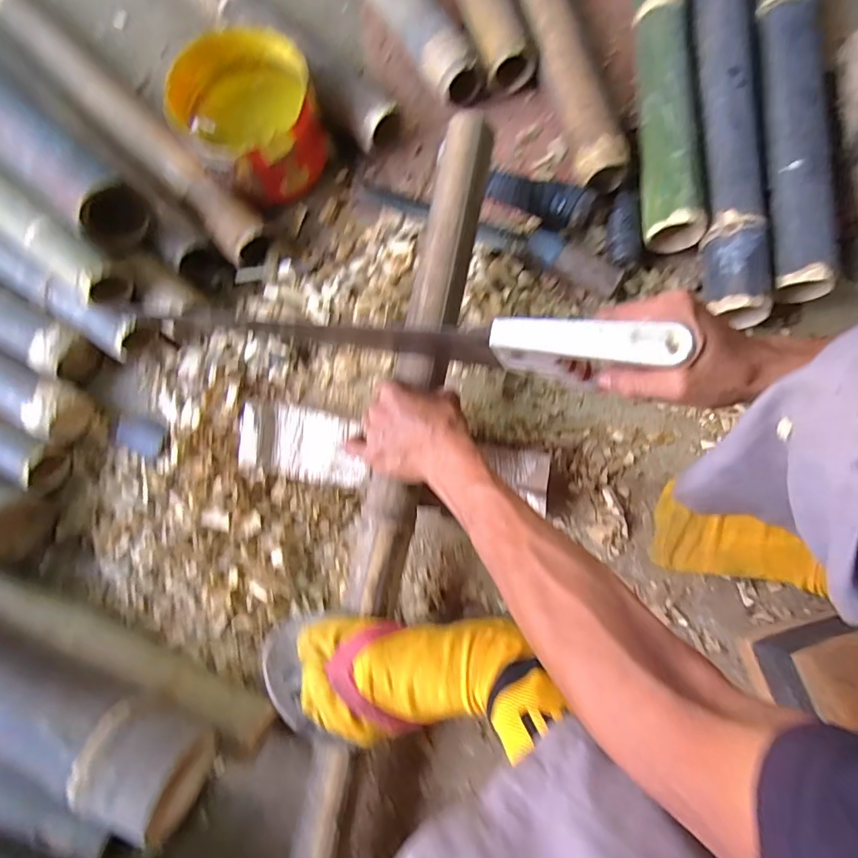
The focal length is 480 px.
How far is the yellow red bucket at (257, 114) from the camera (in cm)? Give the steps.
Opposite edges: (180, 51), (321, 178)
Physical size: about 21.4 cm
Apparent size = sqrt((321 - 180)^2 + (178 - 51)^2) = 190 px
Depth = focal length * physical size / apparent size = 480 * 21.4 / 190 = 54.1 cm
